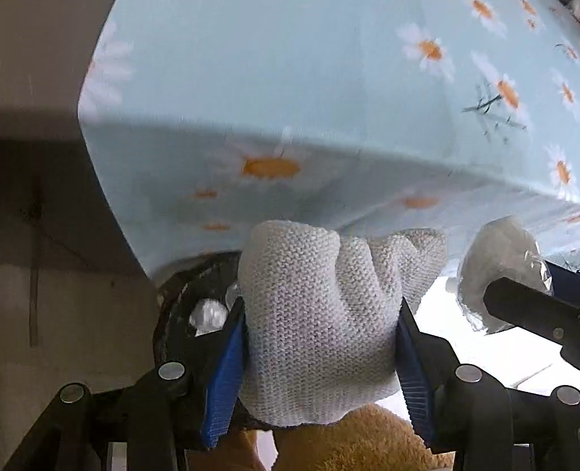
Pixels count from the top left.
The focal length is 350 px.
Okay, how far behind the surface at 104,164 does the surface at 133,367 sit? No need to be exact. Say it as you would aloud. Sixty-nine centimetres.
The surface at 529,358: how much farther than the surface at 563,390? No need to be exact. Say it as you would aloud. One hundred twenty-six centimetres.
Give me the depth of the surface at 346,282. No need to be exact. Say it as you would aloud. Ten centimetres.
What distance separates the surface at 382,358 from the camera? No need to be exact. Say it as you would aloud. Ten centimetres.
